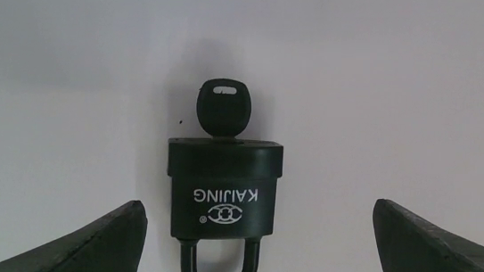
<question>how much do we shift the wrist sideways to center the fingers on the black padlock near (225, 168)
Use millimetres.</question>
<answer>17 millimetres left</answer>
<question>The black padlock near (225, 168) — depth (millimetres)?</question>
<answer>182 millimetres</answer>
